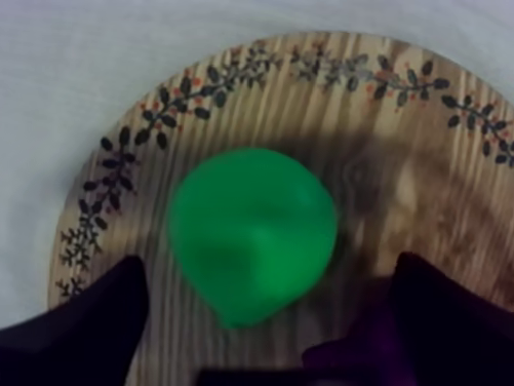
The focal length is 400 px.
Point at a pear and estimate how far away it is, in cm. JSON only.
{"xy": [254, 231], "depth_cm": 14.4}
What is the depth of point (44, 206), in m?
0.21
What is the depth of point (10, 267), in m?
0.21
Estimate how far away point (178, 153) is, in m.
0.20
